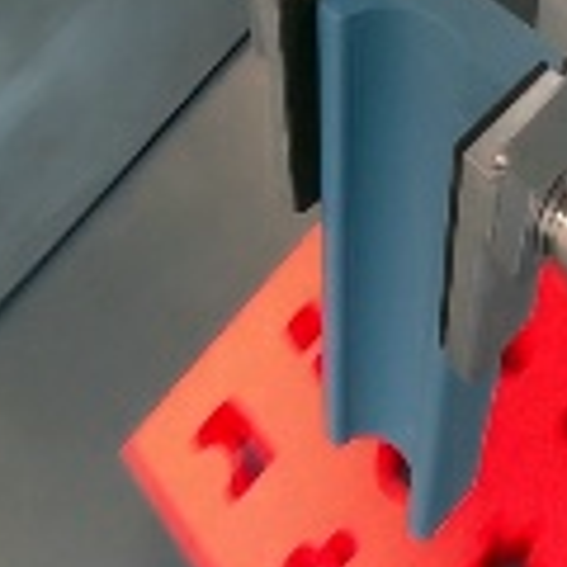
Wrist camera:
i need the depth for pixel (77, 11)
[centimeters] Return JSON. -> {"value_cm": 55.3}
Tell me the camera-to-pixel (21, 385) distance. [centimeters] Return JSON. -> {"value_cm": 52.0}
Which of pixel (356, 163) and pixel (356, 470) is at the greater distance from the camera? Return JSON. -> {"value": "pixel (356, 470)"}
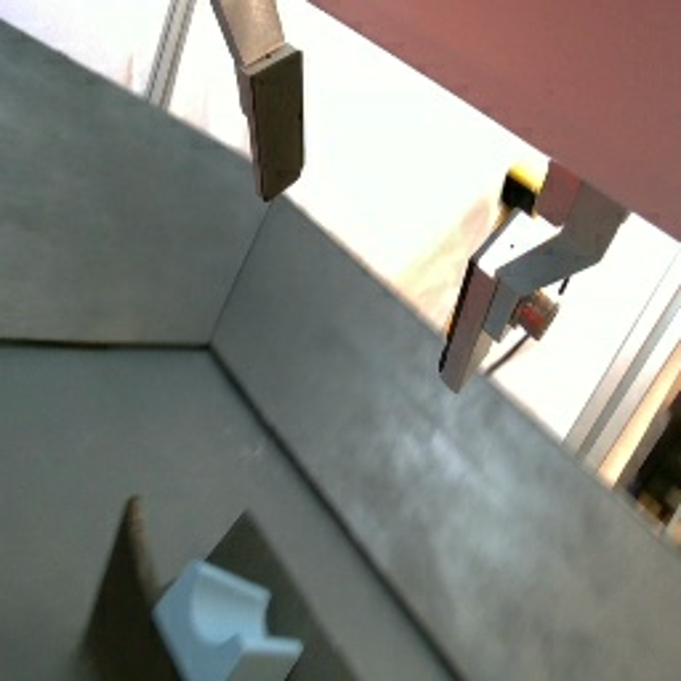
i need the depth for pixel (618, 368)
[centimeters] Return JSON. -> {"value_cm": 44.4}
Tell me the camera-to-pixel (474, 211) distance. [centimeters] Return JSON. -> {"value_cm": 55.9}
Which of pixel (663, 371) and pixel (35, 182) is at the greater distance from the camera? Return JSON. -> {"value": "pixel (663, 371)"}
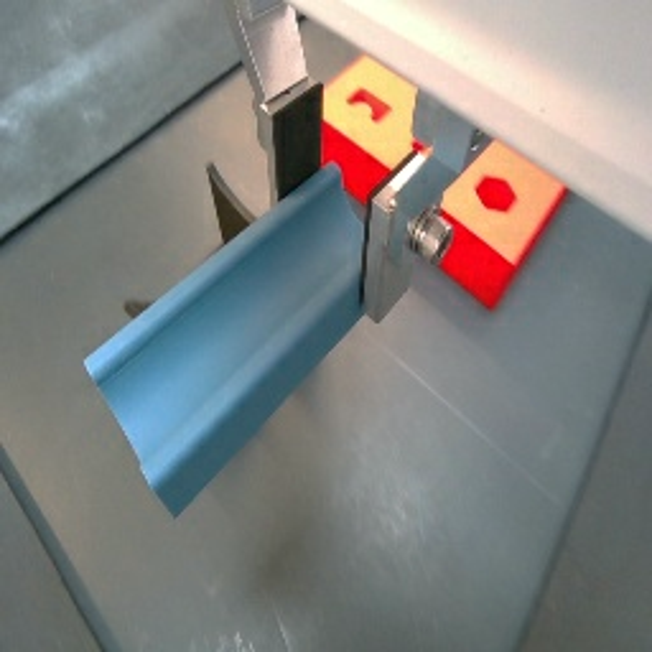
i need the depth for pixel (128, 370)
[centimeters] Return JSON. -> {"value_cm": 11.8}
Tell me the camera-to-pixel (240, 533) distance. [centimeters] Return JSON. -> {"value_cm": 27.5}
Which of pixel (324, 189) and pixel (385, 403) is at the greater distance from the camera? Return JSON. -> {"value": "pixel (385, 403)"}
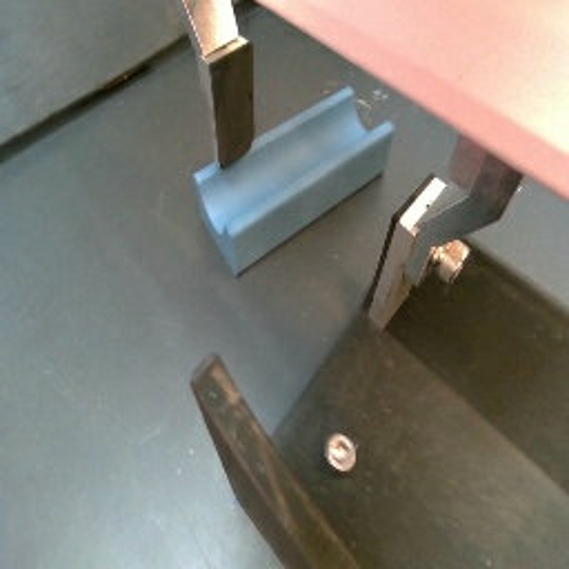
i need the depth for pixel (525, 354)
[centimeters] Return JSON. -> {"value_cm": 12.2}
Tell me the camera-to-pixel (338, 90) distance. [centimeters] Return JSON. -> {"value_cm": 24.0}
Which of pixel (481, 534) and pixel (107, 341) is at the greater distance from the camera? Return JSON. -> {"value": "pixel (107, 341)"}
